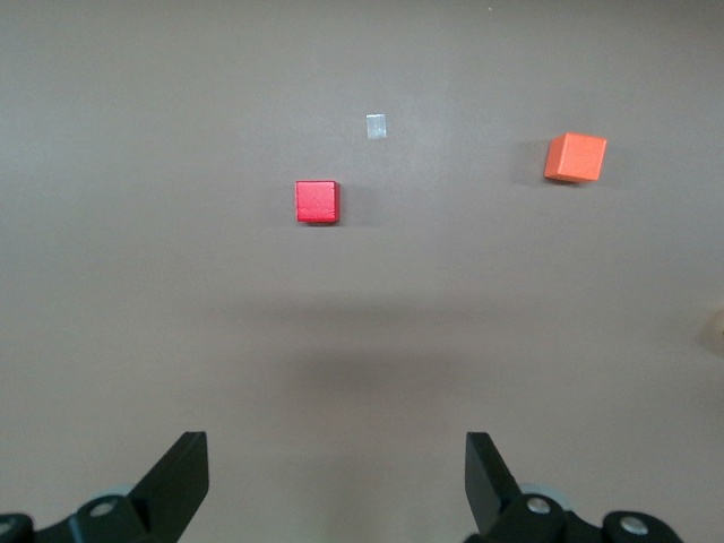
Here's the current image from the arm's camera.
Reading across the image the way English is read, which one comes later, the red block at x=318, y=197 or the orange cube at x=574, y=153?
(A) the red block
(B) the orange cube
B
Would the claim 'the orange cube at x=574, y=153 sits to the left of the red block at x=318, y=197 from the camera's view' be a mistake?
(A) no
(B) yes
B
